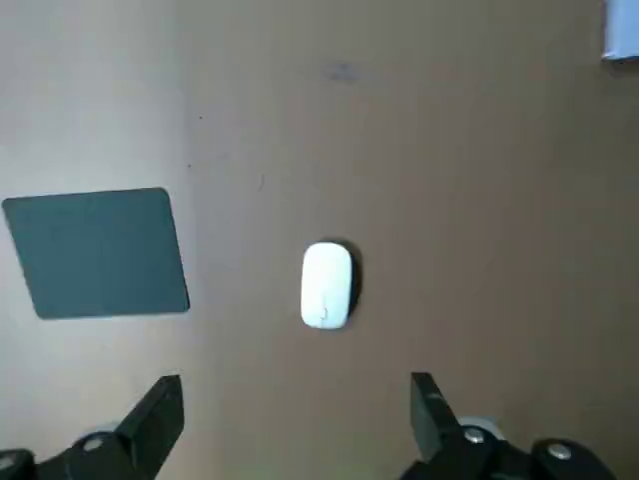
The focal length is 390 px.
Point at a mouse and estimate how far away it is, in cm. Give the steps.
Position in the image: (326, 285)
Edge pixels: (302, 284), (351, 287)
Span in the image = sqrt((351 - 302)^2 + (287 - 284)^2) = 49 px
Actual span ≈ 5.8 cm
Distance from the camera = focal length * actual span / span in the image = 390 * 5.8 / 49 = 46.2 cm
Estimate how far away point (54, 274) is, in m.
0.485
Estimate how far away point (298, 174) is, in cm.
43.9
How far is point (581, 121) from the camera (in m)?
0.411
